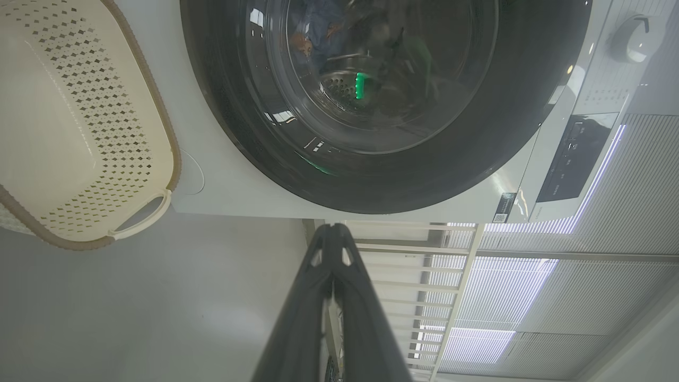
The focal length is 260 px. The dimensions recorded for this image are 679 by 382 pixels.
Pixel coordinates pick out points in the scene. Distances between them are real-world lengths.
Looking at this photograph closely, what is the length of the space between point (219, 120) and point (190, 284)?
0.468 meters

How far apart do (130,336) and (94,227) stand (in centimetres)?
28.8

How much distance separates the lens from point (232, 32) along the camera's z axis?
320 millimetres

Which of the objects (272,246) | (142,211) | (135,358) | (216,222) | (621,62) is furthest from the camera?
(272,246)

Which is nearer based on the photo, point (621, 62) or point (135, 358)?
point (621, 62)

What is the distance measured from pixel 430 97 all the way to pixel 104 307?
631 mm

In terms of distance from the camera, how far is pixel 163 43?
36.5cm

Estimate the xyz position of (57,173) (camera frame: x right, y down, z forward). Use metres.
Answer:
(-0.415, -0.016, 0.360)

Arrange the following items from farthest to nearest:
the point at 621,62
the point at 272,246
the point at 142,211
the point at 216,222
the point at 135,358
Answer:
the point at 272,246 → the point at 216,222 → the point at 135,358 → the point at 142,211 → the point at 621,62

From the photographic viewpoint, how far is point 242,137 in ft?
1.239

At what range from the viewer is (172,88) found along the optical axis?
40.2cm

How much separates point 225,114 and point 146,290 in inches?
16.10

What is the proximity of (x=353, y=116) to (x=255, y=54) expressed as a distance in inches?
6.71

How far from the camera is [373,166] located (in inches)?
15.31

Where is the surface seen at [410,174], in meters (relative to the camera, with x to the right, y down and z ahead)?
(0.104, -0.014, 0.380)

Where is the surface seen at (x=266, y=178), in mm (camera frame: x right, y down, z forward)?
(-132, -10, 469)

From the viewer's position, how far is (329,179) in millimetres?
397

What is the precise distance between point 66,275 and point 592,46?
0.763 metres

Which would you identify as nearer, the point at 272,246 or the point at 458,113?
the point at 458,113

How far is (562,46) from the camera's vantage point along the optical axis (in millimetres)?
264

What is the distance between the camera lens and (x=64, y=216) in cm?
33.9

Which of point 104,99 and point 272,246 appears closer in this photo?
point 104,99

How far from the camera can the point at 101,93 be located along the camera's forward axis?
14.59 inches
